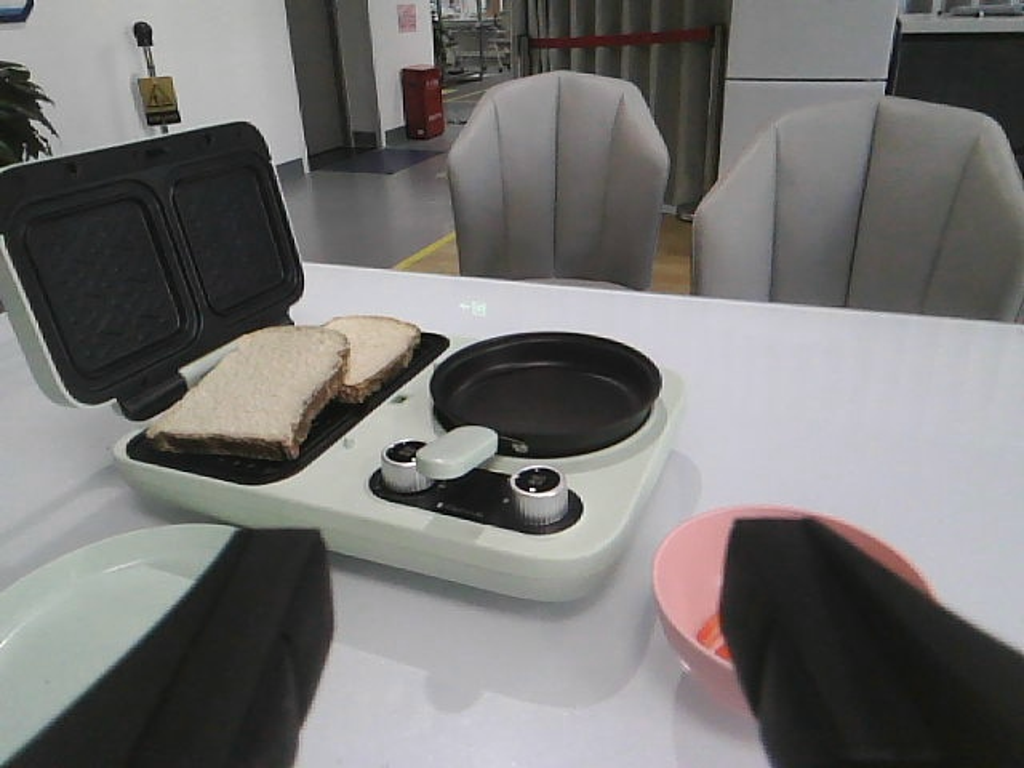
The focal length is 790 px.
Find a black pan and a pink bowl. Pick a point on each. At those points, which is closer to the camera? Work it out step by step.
Black pan: at (556, 392), depth ≈ 58.7 cm
Pink bowl: at (692, 552), depth ≈ 42.5 cm
Comparison: 42.5 < 58.7
Answer: pink bowl
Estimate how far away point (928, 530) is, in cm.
51.7
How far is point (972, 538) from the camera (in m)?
0.508
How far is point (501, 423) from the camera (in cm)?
54.2
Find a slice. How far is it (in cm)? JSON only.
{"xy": [253, 407], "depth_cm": 53.5}
